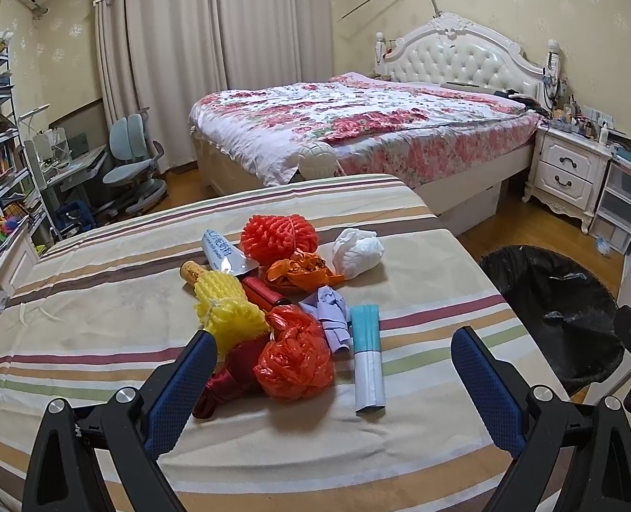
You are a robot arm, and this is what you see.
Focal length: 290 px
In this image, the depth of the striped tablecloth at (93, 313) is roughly 0.272m.
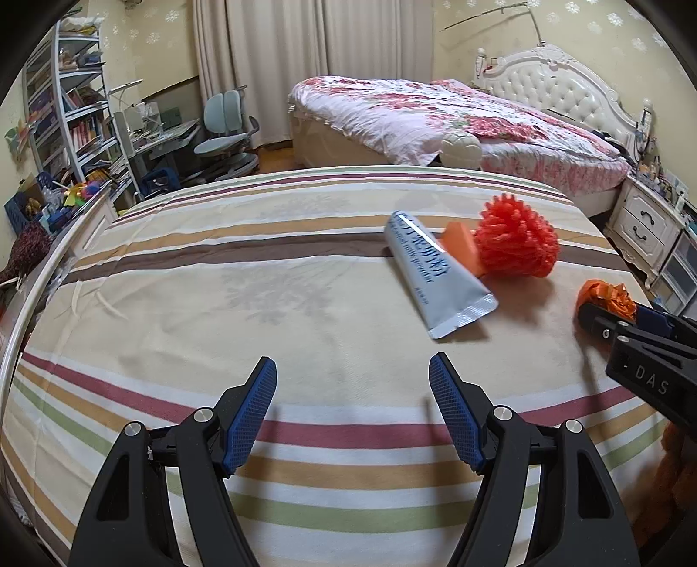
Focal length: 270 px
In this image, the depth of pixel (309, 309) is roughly 0.165m.
